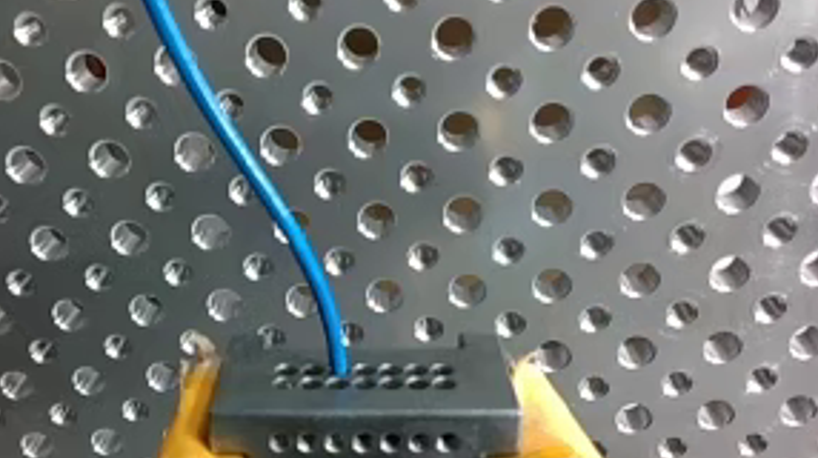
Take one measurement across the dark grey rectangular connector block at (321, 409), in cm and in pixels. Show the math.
True size ≈ 4.2 cm
Endpoints: (213, 409), (516, 409)
Size in the image = 516 − 213 = 303 px
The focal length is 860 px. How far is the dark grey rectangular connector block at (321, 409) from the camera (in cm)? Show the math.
Depth = focal length × true size ÷ size in the image = 860 × 4.2 ÷ 303 = 11.9 cm
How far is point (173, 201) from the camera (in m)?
0.203
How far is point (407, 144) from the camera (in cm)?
19.3
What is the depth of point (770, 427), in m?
0.221
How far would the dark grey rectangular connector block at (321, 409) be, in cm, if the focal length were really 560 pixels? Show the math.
Depth = focal length × true size ÷ size in the image = 560 × 4.2 ÷ 303 = 7.8 cm
